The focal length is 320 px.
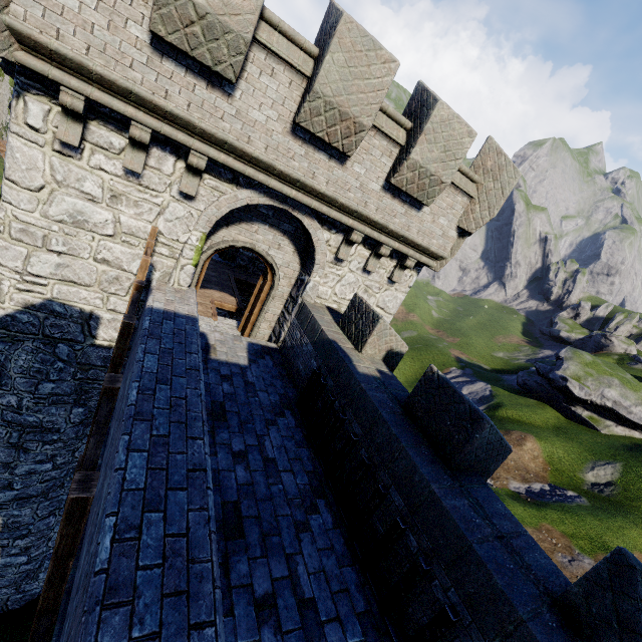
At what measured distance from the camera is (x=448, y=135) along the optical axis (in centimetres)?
707

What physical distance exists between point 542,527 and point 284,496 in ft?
84.3

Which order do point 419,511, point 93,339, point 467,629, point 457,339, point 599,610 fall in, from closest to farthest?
1. point 599,610
2. point 467,629
3. point 419,511
4. point 93,339
5. point 457,339

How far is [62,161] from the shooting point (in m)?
5.82

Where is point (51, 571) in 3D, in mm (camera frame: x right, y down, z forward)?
(-1690, 1570, 2014)

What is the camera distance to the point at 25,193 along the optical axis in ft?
19.2

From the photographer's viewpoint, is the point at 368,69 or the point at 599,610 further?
the point at 368,69

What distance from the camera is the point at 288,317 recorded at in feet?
30.3

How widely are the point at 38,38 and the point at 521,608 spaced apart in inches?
368

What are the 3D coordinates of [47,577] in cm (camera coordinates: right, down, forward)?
(-173, 162, 203)

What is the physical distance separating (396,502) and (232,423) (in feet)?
10.2

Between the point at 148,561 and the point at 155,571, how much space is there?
4.1 inches

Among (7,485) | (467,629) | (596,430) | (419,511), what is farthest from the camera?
(596,430)

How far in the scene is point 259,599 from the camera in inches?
148

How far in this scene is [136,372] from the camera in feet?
14.9

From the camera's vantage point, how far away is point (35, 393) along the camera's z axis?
7.48 meters

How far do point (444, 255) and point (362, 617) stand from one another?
8289 millimetres

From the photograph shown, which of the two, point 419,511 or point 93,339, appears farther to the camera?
point 93,339

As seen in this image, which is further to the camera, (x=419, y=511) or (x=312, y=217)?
(x=312, y=217)

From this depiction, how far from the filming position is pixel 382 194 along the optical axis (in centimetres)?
777

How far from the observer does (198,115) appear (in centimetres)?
579

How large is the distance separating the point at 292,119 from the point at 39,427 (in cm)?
928

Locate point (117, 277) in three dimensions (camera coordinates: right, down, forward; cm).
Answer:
(-448, -96, 708)
